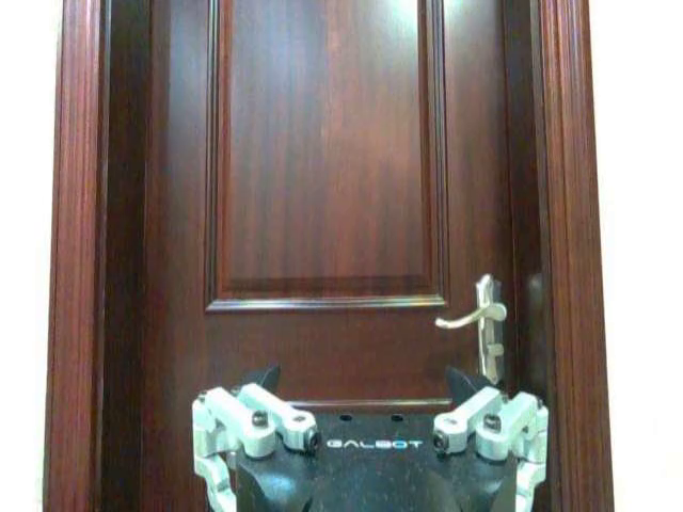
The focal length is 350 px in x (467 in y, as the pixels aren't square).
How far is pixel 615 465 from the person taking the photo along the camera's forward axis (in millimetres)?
506

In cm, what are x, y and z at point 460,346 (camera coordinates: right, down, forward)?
(20.3, 11.7, 61.9)

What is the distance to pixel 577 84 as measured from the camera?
522 mm

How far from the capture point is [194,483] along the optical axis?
620 millimetres

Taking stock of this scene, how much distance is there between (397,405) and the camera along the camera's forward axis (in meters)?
0.614

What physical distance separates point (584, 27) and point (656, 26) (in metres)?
0.123

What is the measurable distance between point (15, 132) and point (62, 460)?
1.352 ft

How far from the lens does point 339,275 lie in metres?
0.638

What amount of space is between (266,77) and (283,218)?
0.211 meters

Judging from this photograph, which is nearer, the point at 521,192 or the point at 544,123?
the point at 544,123

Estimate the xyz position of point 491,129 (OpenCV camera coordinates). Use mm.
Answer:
(267, -180, 640)

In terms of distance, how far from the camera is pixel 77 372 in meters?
0.529

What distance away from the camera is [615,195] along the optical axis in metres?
0.528

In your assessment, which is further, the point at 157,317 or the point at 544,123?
the point at 157,317

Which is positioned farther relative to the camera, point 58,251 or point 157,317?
point 157,317

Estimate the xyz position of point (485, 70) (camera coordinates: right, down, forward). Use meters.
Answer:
(0.258, -0.265, 0.647)

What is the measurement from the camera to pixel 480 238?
24.77 inches

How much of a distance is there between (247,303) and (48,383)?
30.8 cm

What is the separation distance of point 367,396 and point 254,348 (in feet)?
0.713

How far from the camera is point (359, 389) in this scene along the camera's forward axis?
2.045ft

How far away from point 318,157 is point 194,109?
254 millimetres
